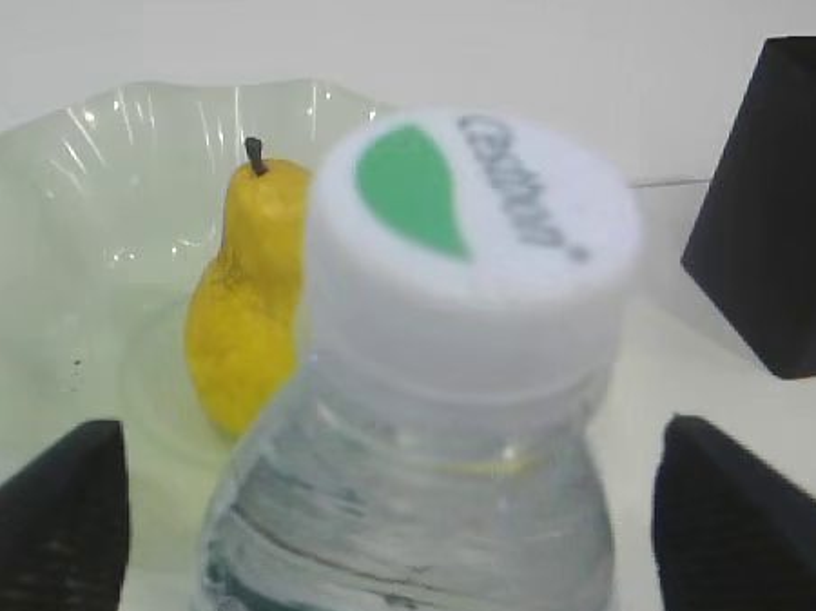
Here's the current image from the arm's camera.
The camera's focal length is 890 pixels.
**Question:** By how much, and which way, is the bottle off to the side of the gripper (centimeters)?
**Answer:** right by 0.1

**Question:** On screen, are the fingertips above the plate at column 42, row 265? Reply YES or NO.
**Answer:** NO

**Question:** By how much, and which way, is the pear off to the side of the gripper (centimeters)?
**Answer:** left by 4.2

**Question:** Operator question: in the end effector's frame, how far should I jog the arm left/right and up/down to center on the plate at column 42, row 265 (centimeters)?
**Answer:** left by 11.7, down by 4.3

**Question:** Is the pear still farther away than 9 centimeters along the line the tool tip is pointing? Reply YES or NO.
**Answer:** YES

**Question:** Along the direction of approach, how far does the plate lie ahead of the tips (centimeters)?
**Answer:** 18.1

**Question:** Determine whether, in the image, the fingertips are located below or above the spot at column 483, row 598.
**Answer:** above

